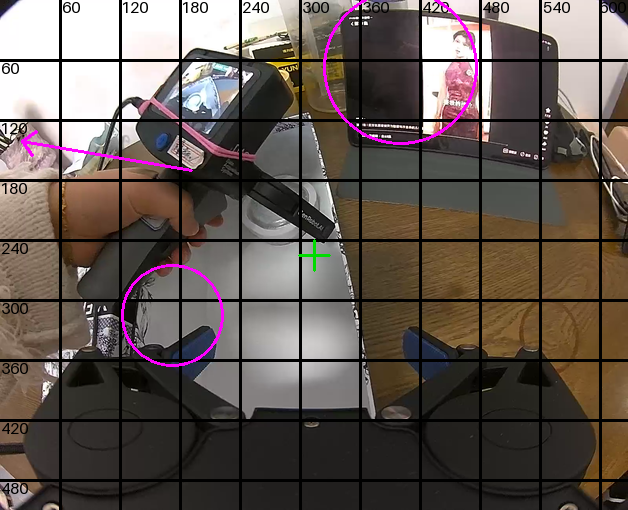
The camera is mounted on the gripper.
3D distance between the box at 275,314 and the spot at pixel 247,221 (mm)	103
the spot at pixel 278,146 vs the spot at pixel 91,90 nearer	spot at pixel 278,146
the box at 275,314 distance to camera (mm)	271
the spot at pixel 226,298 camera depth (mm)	289
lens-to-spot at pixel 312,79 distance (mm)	403
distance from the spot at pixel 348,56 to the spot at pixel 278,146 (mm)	155
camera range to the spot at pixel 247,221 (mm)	302
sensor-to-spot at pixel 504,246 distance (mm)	254
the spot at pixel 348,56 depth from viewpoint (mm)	297
